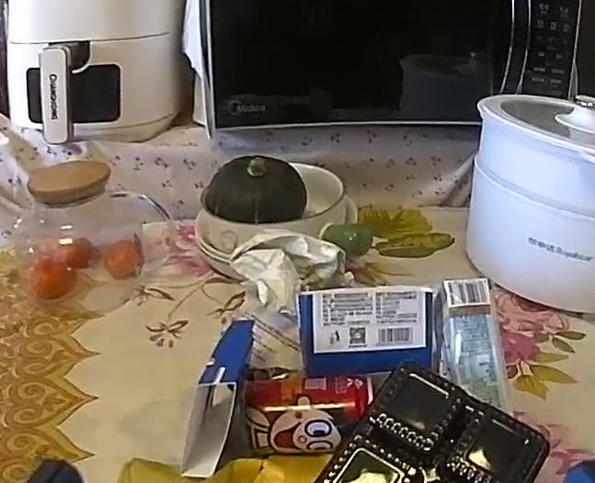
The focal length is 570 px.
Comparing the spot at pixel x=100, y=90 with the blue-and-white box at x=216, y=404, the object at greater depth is the spot at pixel x=100, y=90.
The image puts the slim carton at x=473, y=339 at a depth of three hundred fifty-six millimetres.
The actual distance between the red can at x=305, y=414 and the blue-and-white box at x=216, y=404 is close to sixty-three millimetres.
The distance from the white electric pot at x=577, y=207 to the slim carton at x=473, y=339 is one hundred ninety-seven millimetres.
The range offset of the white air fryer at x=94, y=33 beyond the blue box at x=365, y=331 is two hundred forty-four millimetres.
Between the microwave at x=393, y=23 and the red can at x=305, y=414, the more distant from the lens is the microwave.
